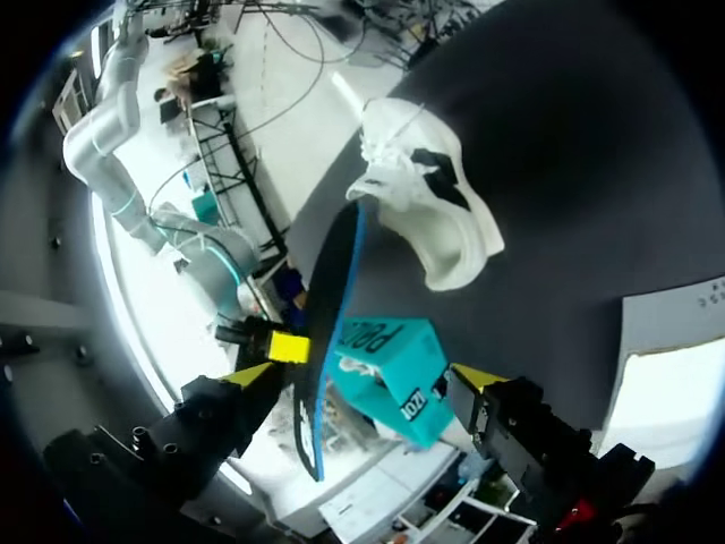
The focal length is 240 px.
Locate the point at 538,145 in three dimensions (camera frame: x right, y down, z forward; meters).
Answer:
(0.202, -0.153, 0.189)

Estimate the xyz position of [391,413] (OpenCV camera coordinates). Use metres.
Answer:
(0.085, 0.409, 0.641)

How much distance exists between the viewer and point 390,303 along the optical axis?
0.576 metres

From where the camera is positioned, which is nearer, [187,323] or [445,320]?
[445,320]

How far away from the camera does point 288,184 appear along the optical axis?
2.338 metres

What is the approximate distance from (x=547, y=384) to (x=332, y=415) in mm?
3116

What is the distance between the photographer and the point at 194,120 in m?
2.430

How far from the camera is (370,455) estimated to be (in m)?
2.768

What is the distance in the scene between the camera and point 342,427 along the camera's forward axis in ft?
9.450

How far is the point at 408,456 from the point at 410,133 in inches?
135.25

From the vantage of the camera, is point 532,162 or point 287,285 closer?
point 532,162

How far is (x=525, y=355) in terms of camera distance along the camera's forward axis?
1.091 ft

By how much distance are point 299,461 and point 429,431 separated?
11.797 ft

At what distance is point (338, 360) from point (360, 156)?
63.1cm

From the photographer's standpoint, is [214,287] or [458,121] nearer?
[458,121]

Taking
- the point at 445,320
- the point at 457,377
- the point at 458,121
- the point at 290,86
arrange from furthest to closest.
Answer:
the point at 290,86 → the point at 445,320 → the point at 458,121 → the point at 457,377

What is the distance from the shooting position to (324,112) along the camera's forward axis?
1.423 m

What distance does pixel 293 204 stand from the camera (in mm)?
2450

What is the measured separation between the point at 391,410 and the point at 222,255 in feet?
2.057

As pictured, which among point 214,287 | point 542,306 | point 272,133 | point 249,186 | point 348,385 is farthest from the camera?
point 249,186

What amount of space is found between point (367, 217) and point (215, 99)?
386.3cm

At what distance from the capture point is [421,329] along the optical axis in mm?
477

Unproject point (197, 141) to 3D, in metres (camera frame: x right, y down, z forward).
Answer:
(-2.175, -1.798, 2.193)
